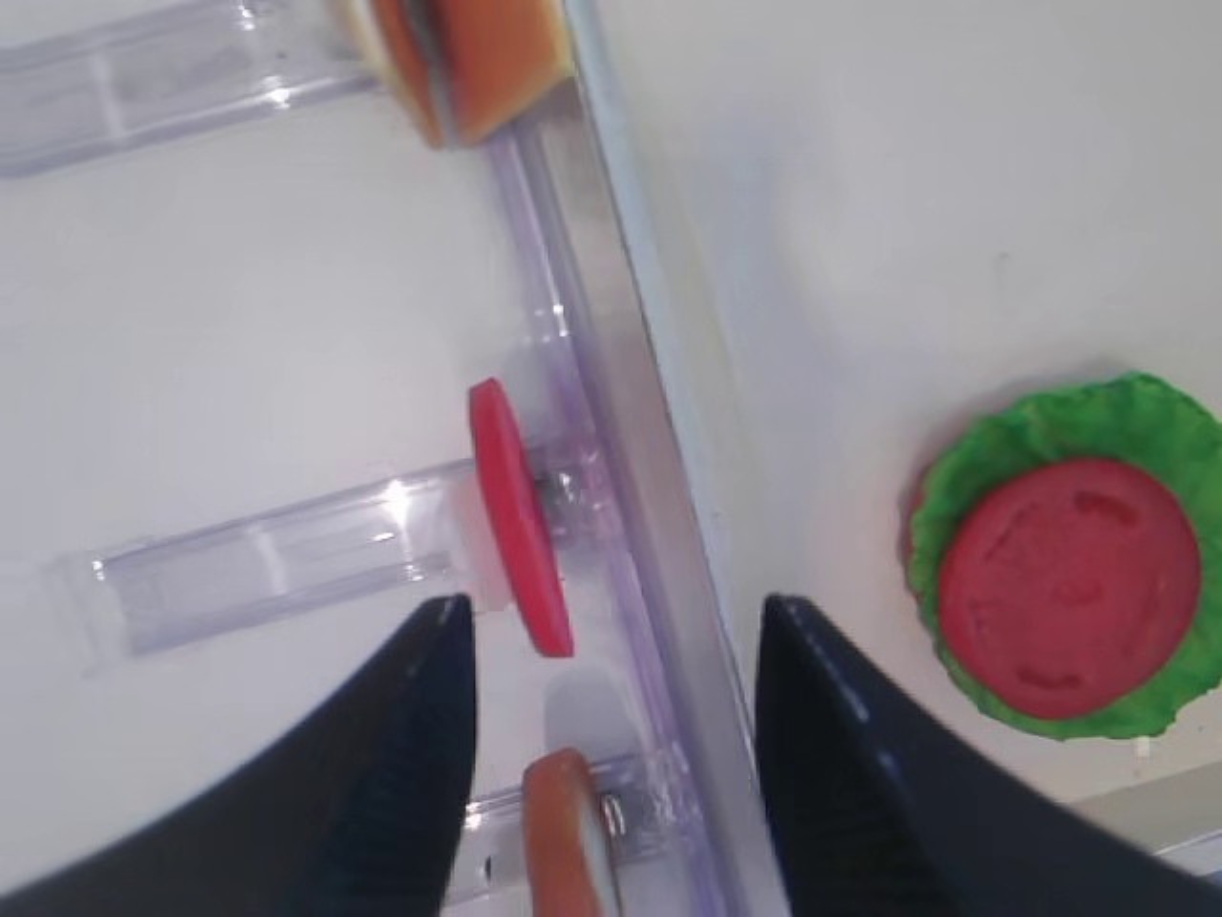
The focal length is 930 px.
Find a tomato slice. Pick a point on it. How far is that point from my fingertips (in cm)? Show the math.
Where the fingertips would meet: at (621, 633), depth: about 12.1 cm
Tomato slice: at (1072, 572), depth: about 28.9 cm
Forward = object depth - fingertip depth = 28.9 - 12.1 = 16.8 cm
Right of the fingertips: about 13.9 cm
Down from the fingertips: about 2.0 cm
Total distance = sqrt(forward^2 + right^2 + down^2) = sqrt(16.8^2 + 13.9^2 + 2.0^2) = 21.9 cm
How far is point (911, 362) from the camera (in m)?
0.305
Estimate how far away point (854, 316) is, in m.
0.302
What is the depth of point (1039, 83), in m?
0.292
